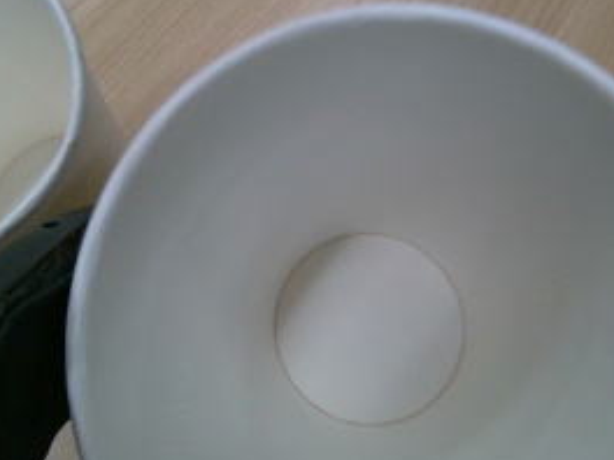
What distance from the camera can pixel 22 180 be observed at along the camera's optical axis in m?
0.182

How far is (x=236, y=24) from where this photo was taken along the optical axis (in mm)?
197

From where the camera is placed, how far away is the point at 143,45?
194 millimetres

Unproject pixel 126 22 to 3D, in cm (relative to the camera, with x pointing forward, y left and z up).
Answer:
(19.6, 7.0, 8.1)

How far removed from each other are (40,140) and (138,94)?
3.8cm

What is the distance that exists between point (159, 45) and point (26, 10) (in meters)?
0.089

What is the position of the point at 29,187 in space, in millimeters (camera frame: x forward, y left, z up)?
(181, 99, 15)

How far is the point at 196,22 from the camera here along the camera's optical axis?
196mm

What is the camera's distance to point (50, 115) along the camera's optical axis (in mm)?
167

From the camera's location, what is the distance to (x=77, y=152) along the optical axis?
9.5cm

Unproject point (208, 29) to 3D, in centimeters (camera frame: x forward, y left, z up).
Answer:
(19.6, 3.9, 7.9)

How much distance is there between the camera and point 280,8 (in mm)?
199

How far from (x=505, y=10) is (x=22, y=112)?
0.184m

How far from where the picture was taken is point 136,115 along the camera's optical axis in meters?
0.188

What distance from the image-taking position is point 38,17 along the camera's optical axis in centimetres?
10.8

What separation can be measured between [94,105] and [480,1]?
167 mm
